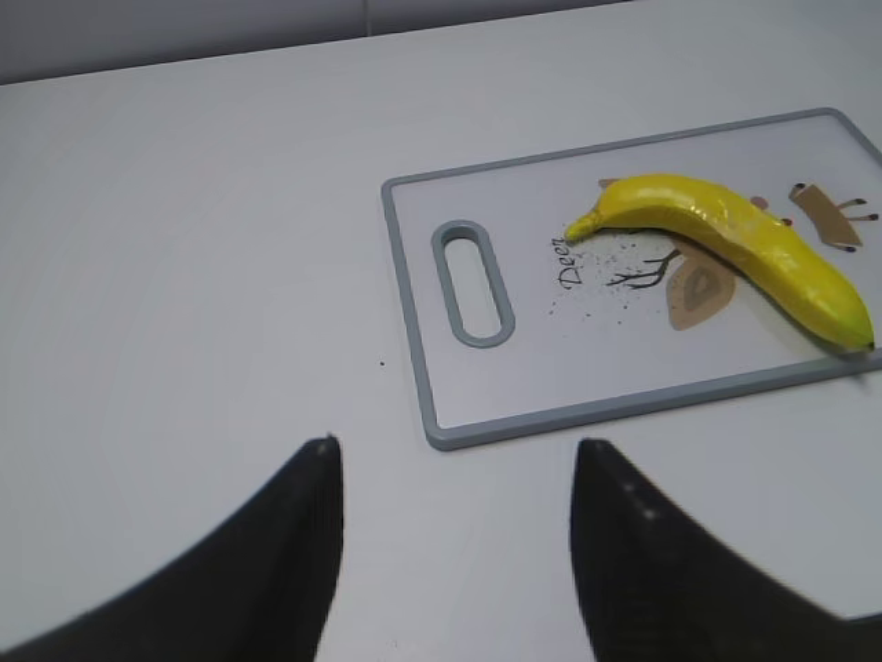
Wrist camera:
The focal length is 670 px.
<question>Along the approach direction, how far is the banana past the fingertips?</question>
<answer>32.8 cm</answer>
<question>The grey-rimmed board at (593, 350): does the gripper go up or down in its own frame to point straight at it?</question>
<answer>down</answer>
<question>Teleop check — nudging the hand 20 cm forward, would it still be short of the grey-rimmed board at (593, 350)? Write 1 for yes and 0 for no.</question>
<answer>1</answer>
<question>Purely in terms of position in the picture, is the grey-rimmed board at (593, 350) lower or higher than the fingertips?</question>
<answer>higher</answer>
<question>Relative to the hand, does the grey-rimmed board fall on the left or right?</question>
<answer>right</answer>
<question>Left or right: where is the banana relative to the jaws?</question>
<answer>right</answer>
